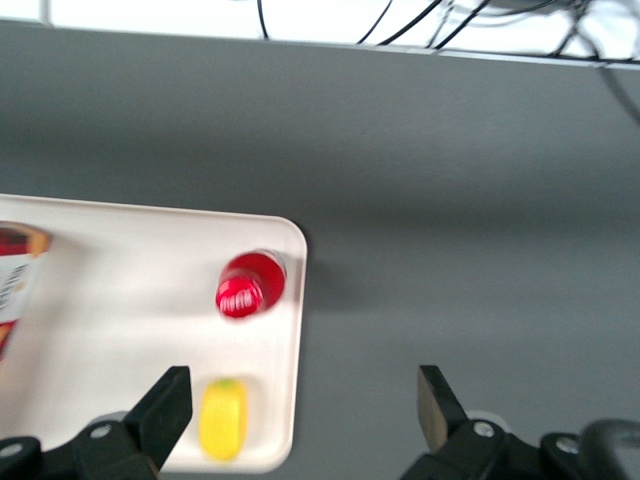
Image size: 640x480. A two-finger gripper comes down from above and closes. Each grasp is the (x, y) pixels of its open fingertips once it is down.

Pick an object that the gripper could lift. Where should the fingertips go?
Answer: [[207, 273], [284, 297]]

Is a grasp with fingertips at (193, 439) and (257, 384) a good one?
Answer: Yes

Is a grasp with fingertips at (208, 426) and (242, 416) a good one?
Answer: No

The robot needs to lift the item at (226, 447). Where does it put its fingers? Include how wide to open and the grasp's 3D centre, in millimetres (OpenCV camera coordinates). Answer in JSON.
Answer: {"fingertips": [[194, 414], [256, 412]], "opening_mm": 63, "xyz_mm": [-102, 178, 394]}

